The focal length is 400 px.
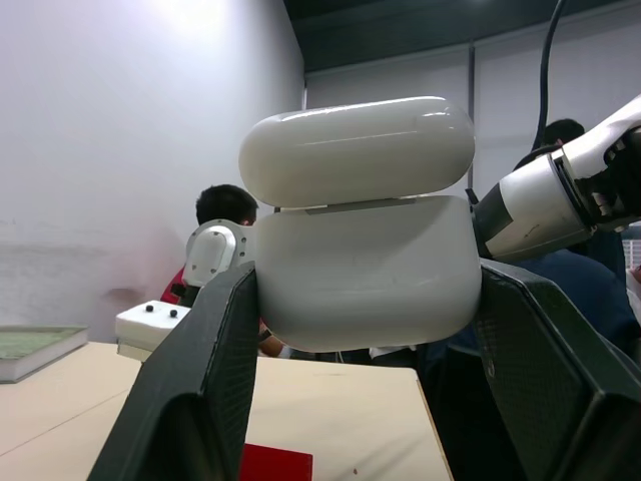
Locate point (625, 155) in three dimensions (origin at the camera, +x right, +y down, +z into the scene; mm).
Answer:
(185, -53, 231)

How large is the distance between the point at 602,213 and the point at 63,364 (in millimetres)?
832

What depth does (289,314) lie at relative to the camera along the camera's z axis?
87mm

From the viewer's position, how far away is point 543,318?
67 millimetres

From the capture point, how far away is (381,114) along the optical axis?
83 mm

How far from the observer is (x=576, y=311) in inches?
2.64

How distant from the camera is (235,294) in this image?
0.262 feet

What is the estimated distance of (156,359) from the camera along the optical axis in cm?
6.3

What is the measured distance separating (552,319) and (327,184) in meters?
0.050

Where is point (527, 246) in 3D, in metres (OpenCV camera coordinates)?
(0.154, 0.001, 0.287)

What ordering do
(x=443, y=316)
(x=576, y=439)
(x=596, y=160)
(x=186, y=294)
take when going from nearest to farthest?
(x=576, y=439) → (x=443, y=316) → (x=596, y=160) → (x=186, y=294)

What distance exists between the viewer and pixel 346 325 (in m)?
0.086

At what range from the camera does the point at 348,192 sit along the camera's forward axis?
0.287 feet

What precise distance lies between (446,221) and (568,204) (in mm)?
219

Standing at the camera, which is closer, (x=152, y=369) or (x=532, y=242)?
(x=152, y=369)

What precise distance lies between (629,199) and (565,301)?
0.222m

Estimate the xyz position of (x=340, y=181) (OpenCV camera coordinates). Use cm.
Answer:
(0.5, -1.3, 8.6)

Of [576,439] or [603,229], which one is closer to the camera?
[576,439]

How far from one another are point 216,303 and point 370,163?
0.138 ft

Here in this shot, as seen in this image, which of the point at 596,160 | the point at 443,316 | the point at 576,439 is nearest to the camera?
the point at 576,439

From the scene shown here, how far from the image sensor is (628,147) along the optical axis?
230 millimetres

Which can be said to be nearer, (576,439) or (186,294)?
(576,439)
